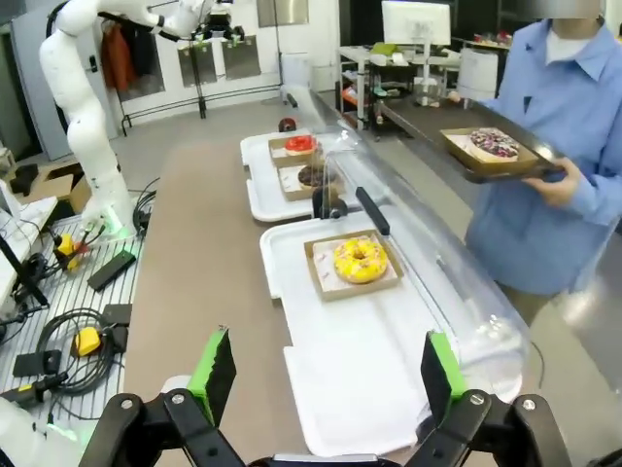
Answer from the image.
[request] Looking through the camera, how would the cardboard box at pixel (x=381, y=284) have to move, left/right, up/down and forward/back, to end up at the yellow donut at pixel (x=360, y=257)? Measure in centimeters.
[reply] 3 cm left, 4 cm up and 5 cm forward
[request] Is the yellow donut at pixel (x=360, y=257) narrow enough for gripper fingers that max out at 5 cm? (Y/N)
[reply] N
